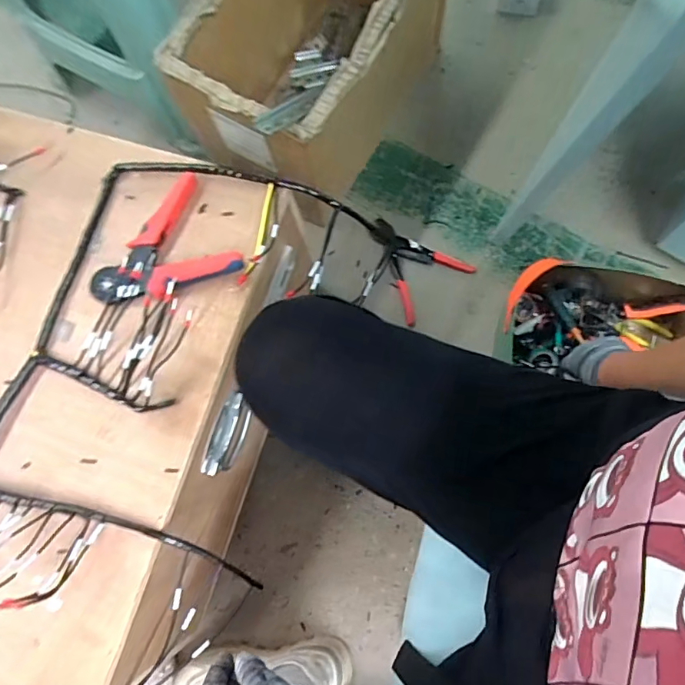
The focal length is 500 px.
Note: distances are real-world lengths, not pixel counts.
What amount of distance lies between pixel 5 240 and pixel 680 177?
105.4 cm

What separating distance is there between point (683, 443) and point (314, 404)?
0.844 feet

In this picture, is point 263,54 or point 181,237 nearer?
point 181,237

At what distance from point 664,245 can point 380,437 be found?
719 millimetres

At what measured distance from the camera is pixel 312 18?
964 millimetres

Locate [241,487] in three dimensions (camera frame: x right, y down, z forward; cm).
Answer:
(-13.7, 20.2, 68.7)

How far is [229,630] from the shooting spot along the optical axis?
2.461 feet

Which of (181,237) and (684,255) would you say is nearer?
(181,237)

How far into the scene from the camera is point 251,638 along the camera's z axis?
0.749 meters

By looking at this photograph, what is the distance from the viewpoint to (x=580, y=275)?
0.755 meters

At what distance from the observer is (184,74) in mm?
713

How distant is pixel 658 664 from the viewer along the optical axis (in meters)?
0.171

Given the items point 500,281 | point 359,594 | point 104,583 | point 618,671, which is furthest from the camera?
point 500,281

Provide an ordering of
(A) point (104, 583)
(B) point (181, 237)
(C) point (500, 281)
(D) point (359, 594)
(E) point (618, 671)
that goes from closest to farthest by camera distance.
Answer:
(E) point (618, 671) < (A) point (104, 583) < (B) point (181, 237) < (D) point (359, 594) < (C) point (500, 281)

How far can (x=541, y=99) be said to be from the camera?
994 millimetres

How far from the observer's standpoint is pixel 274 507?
79.7cm

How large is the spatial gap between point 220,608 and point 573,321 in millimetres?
725

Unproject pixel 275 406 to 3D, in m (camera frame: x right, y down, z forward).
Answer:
(-0.052, 0.053, 0.402)

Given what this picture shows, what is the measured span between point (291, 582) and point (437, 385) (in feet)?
1.720

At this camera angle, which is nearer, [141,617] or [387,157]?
[141,617]

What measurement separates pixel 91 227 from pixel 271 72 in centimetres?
49.8

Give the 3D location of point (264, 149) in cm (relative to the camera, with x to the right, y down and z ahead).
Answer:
(-11.0, -28.2, 77.2)

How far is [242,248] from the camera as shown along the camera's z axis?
59.7 centimetres
